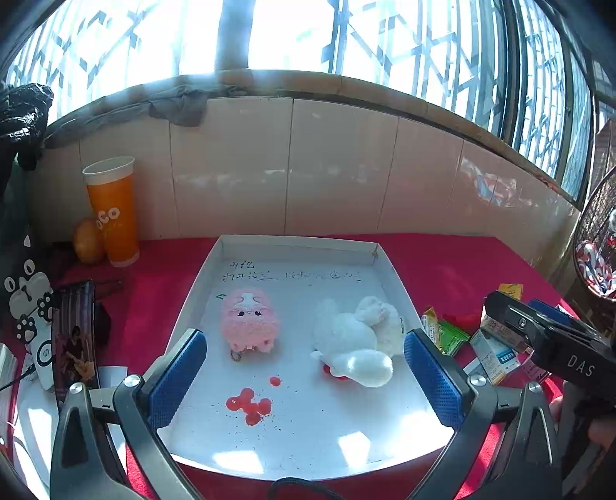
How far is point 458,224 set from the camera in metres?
0.533

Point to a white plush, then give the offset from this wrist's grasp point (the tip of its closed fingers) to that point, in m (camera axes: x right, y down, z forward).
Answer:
(358, 339), offset (0.050, 0.037, 0.076)

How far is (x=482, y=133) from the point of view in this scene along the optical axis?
0.442m

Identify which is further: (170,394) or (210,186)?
(210,186)

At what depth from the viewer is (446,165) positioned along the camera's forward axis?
0.432m

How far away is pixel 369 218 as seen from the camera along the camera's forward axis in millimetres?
466

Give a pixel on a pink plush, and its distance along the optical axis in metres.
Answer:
(249, 319), 0.218 metres

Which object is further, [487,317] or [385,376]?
[487,317]

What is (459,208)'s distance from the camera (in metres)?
0.505

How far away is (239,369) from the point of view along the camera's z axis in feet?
0.702

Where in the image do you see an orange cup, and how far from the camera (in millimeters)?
(112, 212), 250 millimeters

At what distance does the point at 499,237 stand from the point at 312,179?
0.697 metres

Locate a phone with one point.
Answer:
(73, 339)

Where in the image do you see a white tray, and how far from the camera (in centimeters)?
(297, 246), 36.2 centimeters

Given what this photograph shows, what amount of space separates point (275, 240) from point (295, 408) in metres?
0.239

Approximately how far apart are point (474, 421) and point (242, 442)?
0.604 feet

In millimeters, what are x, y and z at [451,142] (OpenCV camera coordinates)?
(322, -261, 401)

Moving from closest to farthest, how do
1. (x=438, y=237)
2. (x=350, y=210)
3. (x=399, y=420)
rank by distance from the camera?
(x=399, y=420), (x=350, y=210), (x=438, y=237)

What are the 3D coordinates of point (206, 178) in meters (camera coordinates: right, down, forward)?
(-0.163, -0.135, 0.351)

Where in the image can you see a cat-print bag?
[27, 304]

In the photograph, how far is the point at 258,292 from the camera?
255 mm

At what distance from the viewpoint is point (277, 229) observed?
0.436 m

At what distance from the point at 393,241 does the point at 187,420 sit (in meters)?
0.464
